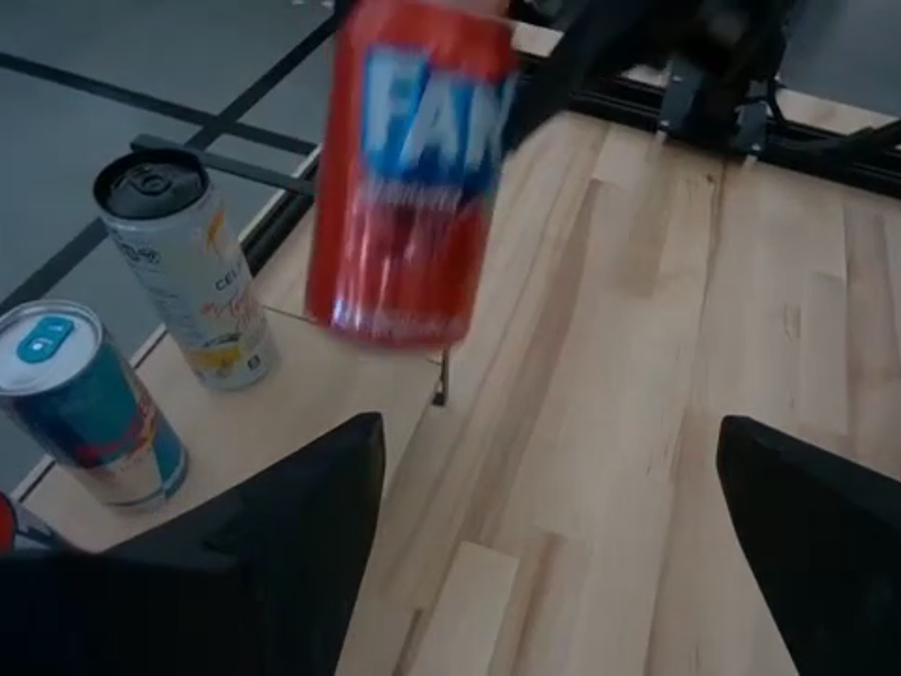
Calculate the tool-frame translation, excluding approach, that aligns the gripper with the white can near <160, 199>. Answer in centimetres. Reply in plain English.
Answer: The in-plane displacement from the gripper axis to the white can near <160, 199> amounts to 18.7 centimetres to the left and 2.0 centimetres up.
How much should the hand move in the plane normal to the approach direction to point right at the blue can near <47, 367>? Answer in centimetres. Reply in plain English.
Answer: The sideways and vertical offset from the gripper's axis to the blue can near <47, 367> is 21.3 centimetres to the left and 4.3 centimetres down.
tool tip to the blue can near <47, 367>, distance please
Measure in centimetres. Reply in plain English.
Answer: 26.1 centimetres, roughly.
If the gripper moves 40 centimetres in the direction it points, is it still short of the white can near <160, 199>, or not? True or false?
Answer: false
